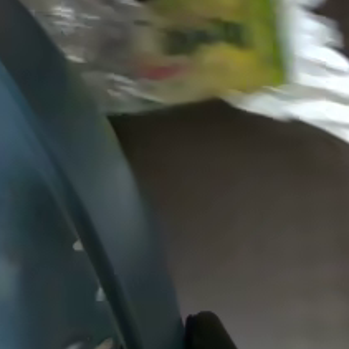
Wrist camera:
(1) What's the distance from my viewpoint to the point at (257, 38)? Roughly is fine.
Solution: Around 9 inches.
(2) The point at (24, 265) — depth? Roughly is fine.
Solution: Around 5 inches.
(3) Compute the norm of the vector from the point at (184, 55) to the point at (282, 228). Roughly is fine.
Solution: Around 4 inches.
(4) Along the viewing direction, how far away is the point at (319, 100)? Roughly is fine.
Solution: Around 10 inches.
